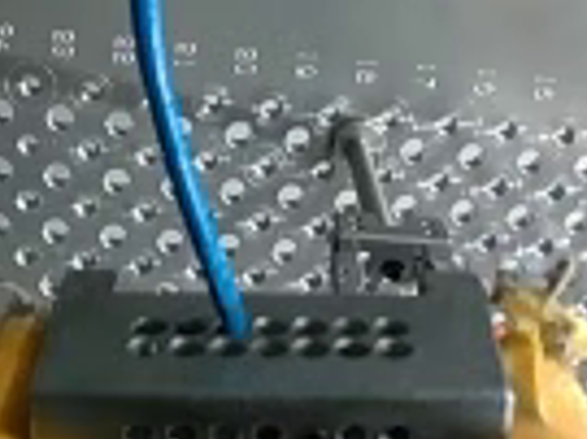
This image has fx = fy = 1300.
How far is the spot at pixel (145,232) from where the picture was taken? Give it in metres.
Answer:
0.452 m
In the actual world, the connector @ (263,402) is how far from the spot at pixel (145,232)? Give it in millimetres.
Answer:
340 mm
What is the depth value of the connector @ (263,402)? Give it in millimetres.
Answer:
115 mm
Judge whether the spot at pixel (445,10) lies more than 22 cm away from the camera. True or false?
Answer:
true
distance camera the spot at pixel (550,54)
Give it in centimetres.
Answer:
43.6 cm
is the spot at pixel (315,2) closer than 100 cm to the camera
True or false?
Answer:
true
